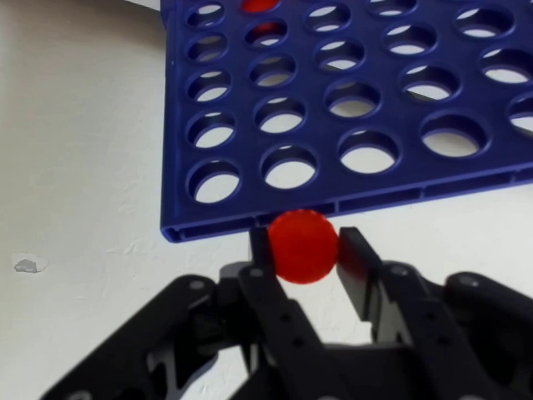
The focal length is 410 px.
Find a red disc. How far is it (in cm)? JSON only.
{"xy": [302, 249], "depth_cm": 16.2}
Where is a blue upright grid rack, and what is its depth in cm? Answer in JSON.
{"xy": [252, 203], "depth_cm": 17.5}
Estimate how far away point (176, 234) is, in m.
0.190
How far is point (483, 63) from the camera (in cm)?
18.9
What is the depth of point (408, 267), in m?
0.130
